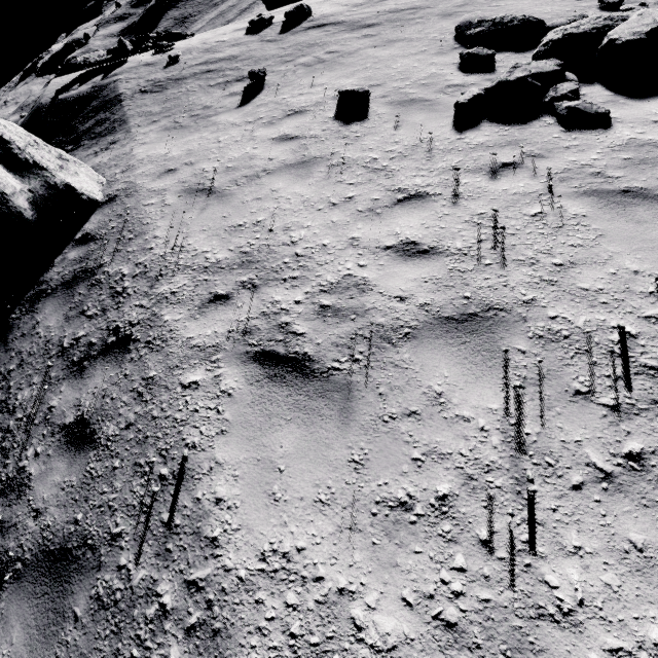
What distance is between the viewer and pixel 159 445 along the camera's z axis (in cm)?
299

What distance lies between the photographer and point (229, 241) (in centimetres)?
462

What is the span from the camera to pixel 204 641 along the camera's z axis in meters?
2.14

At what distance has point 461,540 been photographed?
2.18 metres

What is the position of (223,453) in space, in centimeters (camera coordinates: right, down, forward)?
(-88, 105, 276)

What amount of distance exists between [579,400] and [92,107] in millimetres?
17192

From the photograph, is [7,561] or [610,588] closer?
[610,588]

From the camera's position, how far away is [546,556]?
207cm

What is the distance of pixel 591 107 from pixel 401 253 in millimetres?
3824

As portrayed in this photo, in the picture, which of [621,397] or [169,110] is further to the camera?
[169,110]

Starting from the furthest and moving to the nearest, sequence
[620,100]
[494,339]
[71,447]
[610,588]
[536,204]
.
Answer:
[620,100] → [536,204] → [71,447] → [494,339] → [610,588]

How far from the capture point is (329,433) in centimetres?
272

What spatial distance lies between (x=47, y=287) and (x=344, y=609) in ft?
21.1

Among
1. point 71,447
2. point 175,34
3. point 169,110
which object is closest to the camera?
point 71,447

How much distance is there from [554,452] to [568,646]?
1.08m

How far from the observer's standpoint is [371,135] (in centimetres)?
573

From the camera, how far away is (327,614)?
2.07 meters

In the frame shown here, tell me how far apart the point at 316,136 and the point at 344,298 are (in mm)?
4160

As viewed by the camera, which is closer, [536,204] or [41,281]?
[536,204]

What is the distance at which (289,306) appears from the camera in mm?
3637

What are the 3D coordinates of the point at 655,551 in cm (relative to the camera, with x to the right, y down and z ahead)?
(199, 136, 201)

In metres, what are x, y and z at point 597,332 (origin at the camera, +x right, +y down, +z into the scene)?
(2.33, 0.03, 2.86)

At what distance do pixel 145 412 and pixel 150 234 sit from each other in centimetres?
310
